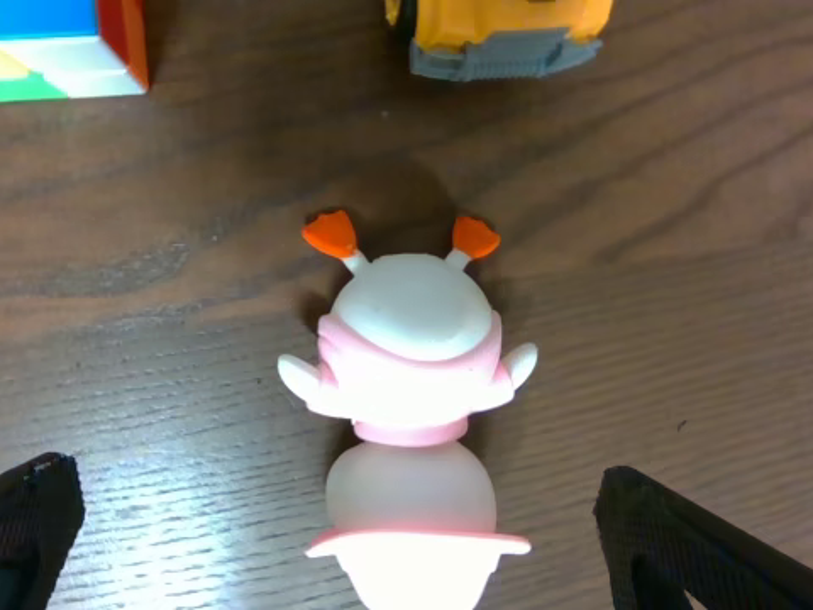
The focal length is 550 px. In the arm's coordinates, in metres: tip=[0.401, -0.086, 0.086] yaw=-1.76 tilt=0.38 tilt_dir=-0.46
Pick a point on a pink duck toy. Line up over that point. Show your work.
Pink duck toy: at (412, 371)
Spot straight below the gripper: (310, 406)
Error right in the picture ≈ 0.026 m
Error up in the picture ≈ 0.013 m
Picture right, in the arm's axes = (cos(yaw), sin(yaw)) = (cos(-1.76), sin(-1.76)) = (-0.188, -0.982)
Picture up, in the arm's axes = (-sin(yaw), cos(yaw)) = (0.982, -0.188)
Move = error right × picture right + error up × picture up = 0.026 × (-0.188, -0.982) + 0.013 × (0.982, -0.188) = (0.008, -0.028) m
Goal = tip + move = (0.401, -0.086) + (0.008, -0.028) = (0.409, -0.114) m
Distance to move = √(0.008² + (-0.028)²) = 0.029 m
Lined up already (within 0.02 m)? 0.029 ≥ 0.02, so no
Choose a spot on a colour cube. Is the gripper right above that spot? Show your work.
Colour cube: at (17, 49)
Spot straight below the gripper: (310, 406)
Error right in the picture ≈ -0.072 m
Error up in the picture ≈ 0.092 m
Picture right, in the arm's axes = (cos(yaw), sin(yaw)) = (cos(-1.76), sin(-1.76)) = (-0.188, -0.982)
Picture up, in the arm's axes = (-sin(yaw), cos(yaw)) = (0.982, -0.188)
Move = error right × picture right + error up × picture up = -0.072 × (-0.188, -0.982) + 0.092 × (0.982, -0.188) = (0.104, 0.053) m
Goal = tip + move = (0.401, -0.086) + (0.104, 0.053) = (0.505, -0.033) m
Distance to move = √(0.104² + 0.053²) = 0.117 m
Lined up (within 0.02 m)? 0.117 ≥ 0.02, so no
